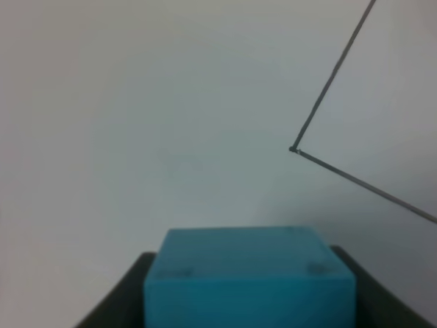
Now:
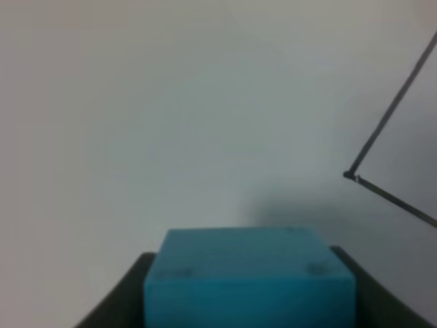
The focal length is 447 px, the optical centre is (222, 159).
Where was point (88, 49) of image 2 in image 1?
[94, 65]
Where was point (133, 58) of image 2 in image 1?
[129, 71]
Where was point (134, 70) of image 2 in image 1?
[131, 80]
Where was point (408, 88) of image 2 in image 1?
[333, 85]
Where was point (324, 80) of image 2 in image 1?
[273, 81]
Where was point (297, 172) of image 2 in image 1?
[255, 149]
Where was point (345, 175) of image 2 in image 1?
[290, 149]
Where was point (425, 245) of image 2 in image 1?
[349, 197]
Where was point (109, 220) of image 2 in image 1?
[112, 194]
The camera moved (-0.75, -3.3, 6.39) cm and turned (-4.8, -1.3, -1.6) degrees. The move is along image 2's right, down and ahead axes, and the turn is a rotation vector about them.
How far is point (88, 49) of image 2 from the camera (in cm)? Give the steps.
In image 1: (94, 65)
Lens distortion: small
With the camera's turn undone = (94, 65) rotated by (4.8, 1.3, 1.6) degrees = (105, 22)
Parallax in y = 22 − 49 = -27 px
Pixels from centre = 22 − 159 = -137 px
Depth = (focal length × move down − pixels from centre × move ahead) ÷ parallax = (447 × (-3.3) − (-137) × 6.39) ÷ (-27) = (-1475.1 − (-875.43)) ÷ (-27) = -599.67 ÷ (-27) = 22.2 cm
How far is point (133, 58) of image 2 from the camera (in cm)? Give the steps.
In image 1: (129, 71)
Lens distortion: small
With the camera's turn undone = (129, 71) rotated by (4.8, 1.3, 1.6) degrees = (141, 29)
Parallax in y = 29 − 58 = -29 px
Pixels from centre = 29 − 159 = -130 px
Depth = (focal length × move down − pixels from centre × move ahead) ÷ parallax = (447 × (-3.3) − (-130) × 6.39) ÷ (-29) = (-1475.1 − (-830.7)) ÷ (-29) = -644.4 ÷ (-29) = 22.2 cm
